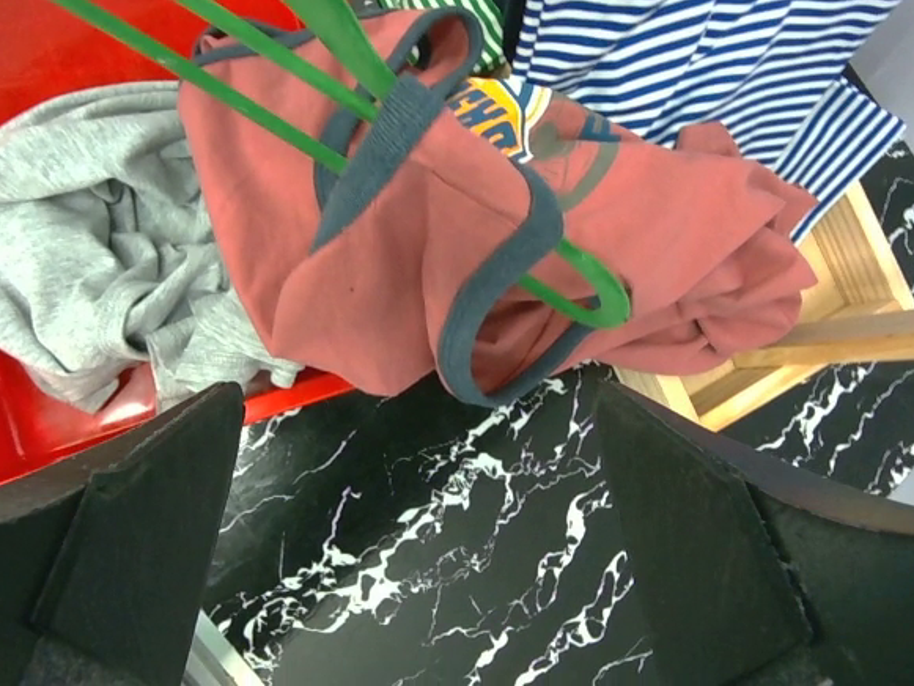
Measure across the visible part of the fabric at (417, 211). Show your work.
Real size ≈ 30.2 cm
Edge pixels: (217, 236), (765, 168)
Apparent size = √((765 − 217)² + (236 − 168)²) = 552 px
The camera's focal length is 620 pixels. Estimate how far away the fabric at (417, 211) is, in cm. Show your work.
Distance from the camera = focal length × real size ÷ apparent size = 620 × 30.2 ÷ 552 = 33.9 cm
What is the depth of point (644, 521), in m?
0.117
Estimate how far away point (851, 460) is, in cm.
51.9
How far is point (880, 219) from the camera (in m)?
0.551
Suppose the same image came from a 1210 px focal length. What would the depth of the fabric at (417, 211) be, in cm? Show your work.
Distance from the camera = focal length × real size ÷ apparent size = 1210 × 30.2 ÷ 552 = 66.2 cm
